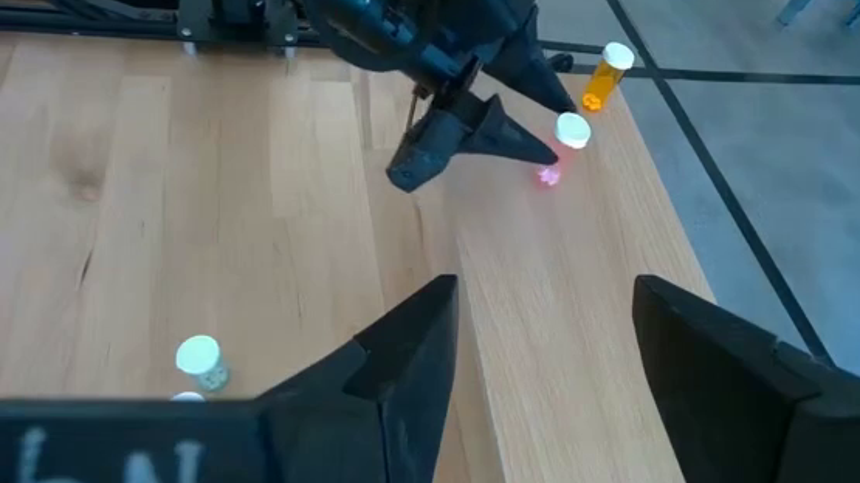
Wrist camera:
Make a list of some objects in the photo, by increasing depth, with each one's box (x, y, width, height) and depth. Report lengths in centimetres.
1. clear bottle white cap: [175, 334, 45, 42]; 34.7 cm
2. clear bottle white cap: [603, 42, 32, 29]; 43.3 cm

